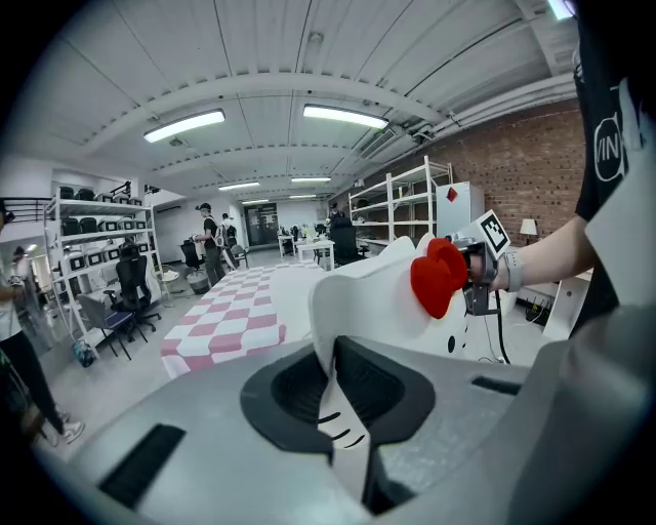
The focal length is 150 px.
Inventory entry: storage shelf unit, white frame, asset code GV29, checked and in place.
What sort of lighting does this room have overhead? Bright ceiling strip lights
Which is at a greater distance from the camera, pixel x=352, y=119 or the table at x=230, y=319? pixel x=352, y=119
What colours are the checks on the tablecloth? Pink and white
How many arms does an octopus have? Eight arms
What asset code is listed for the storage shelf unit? The asset code listed is GV29.
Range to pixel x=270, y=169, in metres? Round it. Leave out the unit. 4.2
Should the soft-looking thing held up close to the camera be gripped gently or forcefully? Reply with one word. Gently
